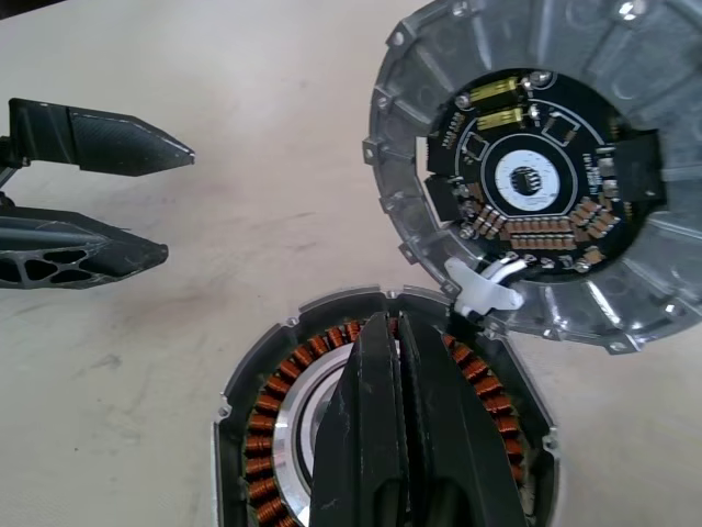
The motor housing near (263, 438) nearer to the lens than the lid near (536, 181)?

nope

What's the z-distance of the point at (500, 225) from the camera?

11.2 centimeters

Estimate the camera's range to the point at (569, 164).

9.3 centimeters

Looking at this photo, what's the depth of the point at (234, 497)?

11.5 centimeters

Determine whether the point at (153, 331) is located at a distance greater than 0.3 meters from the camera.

nope

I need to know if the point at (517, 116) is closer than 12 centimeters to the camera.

yep

